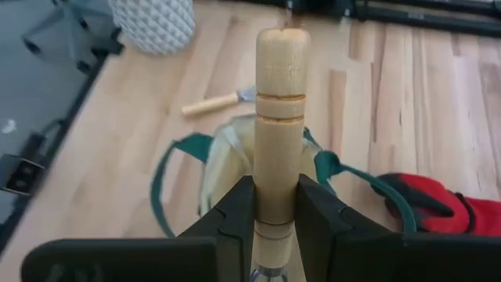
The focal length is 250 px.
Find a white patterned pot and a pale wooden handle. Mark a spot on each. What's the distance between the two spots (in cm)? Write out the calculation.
White patterned pot: pixel (155, 22), depth ≈ 39.0 cm
Pale wooden handle: pixel (220, 102), depth ≈ 40.4 cm
Gap across the image ≈ 15.7 cm
Depth gap = 40.4 - 39.0 = 1.4 cm
Straight-line distance = sqrt(gap across the image^2 + depth gap^2) = sqrt(15.7^2 + 1.4^2) = 15.8 cm
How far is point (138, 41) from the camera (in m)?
0.432
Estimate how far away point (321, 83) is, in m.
0.432
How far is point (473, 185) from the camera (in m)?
0.362
